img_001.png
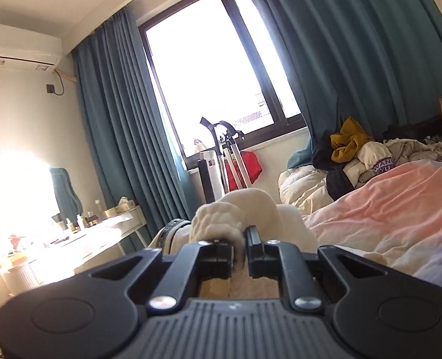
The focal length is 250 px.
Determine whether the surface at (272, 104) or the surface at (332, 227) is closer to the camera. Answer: The surface at (332, 227)
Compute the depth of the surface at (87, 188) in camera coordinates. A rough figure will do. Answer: 1.9 metres
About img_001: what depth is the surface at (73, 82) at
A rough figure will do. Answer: 2.1 metres
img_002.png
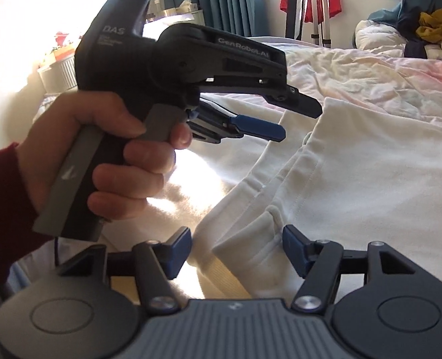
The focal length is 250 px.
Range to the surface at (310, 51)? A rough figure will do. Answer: 0.6 metres
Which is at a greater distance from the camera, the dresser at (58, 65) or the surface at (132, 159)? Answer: The dresser at (58, 65)
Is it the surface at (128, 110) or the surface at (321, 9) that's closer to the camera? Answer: The surface at (128, 110)
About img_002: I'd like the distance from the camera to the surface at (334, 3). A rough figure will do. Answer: 1.1 metres
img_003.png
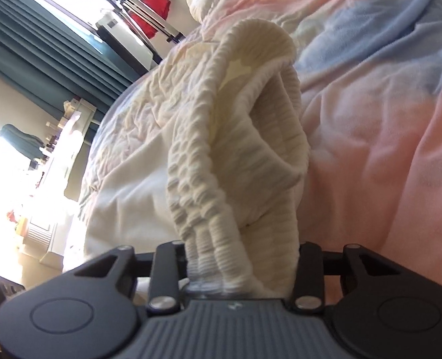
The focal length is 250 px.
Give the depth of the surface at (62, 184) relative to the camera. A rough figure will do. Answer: 1.3 metres
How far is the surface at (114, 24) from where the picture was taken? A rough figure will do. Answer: 0.9 metres
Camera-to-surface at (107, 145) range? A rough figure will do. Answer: 0.7 metres
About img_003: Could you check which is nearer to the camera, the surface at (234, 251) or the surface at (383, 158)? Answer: The surface at (234, 251)
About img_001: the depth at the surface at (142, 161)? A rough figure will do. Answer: 2.0 metres
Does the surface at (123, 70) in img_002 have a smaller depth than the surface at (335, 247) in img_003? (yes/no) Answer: Yes
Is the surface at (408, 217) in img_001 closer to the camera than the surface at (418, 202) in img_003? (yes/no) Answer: No
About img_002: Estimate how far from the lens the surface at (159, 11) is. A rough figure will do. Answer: 1.5 metres
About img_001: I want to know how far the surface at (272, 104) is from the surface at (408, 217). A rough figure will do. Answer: 1.5 metres
